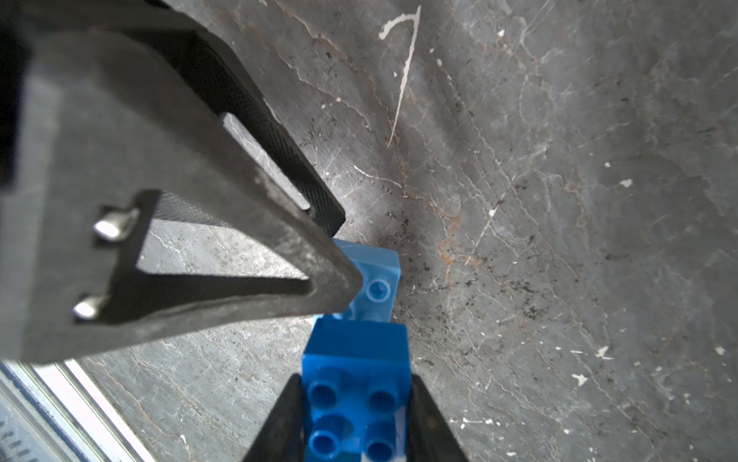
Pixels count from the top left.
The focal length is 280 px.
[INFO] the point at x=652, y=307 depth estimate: 197 millimeters.
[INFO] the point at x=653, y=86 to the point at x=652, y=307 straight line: 131 millimeters.
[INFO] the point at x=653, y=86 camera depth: 160 millimeters.
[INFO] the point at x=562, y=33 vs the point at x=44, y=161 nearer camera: The point at x=44, y=161.
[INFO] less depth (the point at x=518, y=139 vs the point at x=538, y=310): The point at x=518, y=139.
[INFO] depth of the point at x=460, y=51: 157 millimeters.
